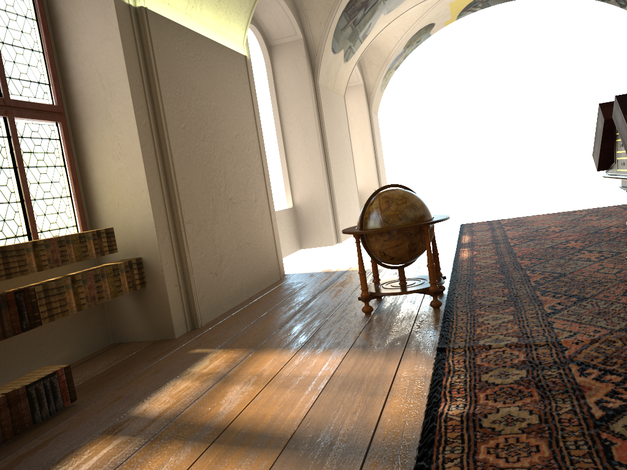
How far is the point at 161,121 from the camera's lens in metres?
6.64

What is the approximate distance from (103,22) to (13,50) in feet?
3.33

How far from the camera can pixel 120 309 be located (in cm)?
669

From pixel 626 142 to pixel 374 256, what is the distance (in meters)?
2.77

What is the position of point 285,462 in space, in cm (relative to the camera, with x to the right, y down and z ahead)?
(-16, 125, 312)

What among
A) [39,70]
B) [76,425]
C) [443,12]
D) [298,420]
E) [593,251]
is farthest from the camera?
[443,12]

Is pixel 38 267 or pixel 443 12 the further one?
pixel 443 12

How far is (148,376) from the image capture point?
17.0 feet

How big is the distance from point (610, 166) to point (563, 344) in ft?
9.09

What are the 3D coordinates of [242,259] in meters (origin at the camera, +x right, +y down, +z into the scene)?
(-1.09, 0.21, 8.40)

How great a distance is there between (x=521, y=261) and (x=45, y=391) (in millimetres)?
6362

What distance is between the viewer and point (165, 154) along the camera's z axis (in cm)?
667

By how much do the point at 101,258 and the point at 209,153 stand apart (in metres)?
2.13

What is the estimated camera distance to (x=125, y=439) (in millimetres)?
3793

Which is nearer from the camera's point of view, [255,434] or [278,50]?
[255,434]

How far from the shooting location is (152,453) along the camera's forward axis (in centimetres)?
350

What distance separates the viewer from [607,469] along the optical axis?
8.28 feet

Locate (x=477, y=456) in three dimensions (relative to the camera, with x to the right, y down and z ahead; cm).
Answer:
(85, 110, 283)

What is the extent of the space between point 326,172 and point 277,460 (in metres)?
11.4

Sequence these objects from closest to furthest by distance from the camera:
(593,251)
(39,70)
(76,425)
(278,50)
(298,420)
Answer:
(298,420) → (76,425) → (39,70) → (593,251) → (278,50)

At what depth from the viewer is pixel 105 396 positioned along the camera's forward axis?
477 centimetres

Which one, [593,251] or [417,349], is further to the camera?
[593,251]

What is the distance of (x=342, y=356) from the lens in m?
4.89
